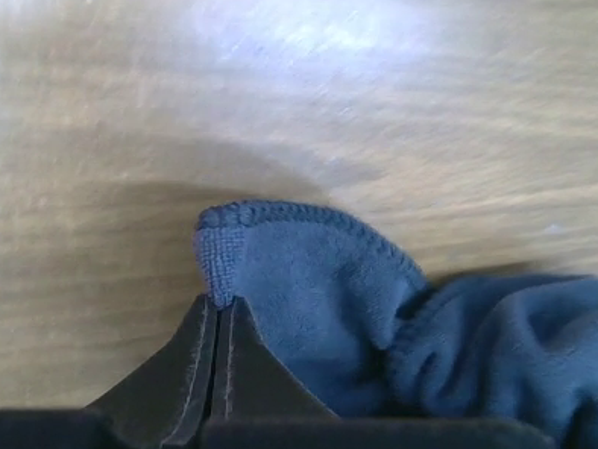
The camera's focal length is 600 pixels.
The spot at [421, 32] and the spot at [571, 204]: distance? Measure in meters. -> 0.097 m.
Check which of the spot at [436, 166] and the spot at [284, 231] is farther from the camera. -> The spot at [436, 166].
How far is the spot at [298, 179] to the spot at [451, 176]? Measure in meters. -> 0.059 m.
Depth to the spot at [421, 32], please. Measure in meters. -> 0.198 m.
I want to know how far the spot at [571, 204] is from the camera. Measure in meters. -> 0.242 m.
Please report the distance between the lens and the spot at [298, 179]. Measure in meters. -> 0.195 m.
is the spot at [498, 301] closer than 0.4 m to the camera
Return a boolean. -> True
